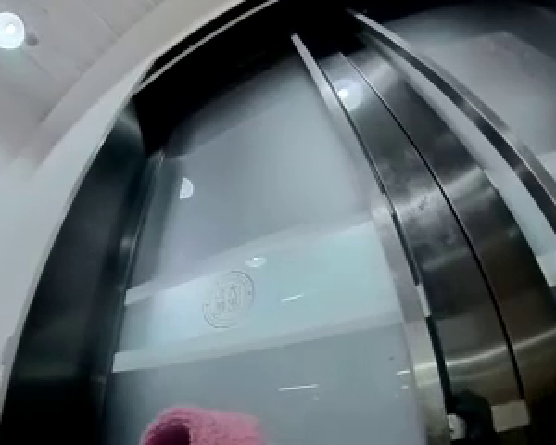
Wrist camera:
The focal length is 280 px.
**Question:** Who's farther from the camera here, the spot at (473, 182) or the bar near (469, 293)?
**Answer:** spot at (473, 182)

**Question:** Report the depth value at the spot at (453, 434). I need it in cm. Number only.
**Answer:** 19.3

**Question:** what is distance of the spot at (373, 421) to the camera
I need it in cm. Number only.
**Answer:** 29.8

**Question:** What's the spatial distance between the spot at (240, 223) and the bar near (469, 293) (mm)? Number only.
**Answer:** 483

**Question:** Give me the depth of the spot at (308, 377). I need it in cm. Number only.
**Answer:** 37.4

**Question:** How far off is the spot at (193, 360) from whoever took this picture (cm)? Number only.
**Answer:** 48.0

